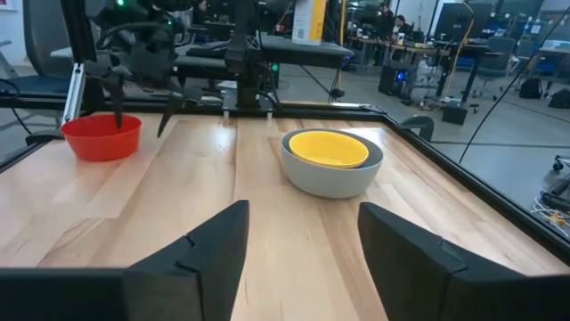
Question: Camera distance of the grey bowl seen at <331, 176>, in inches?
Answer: about 15.7 in

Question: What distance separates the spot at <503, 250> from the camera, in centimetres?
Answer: about 37.1 cm

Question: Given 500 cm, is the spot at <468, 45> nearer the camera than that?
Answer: yep

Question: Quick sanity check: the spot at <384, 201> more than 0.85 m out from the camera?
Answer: nope

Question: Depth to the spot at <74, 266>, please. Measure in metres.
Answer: about 0.284 m

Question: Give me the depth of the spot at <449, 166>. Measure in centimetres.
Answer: about 55.0 cm

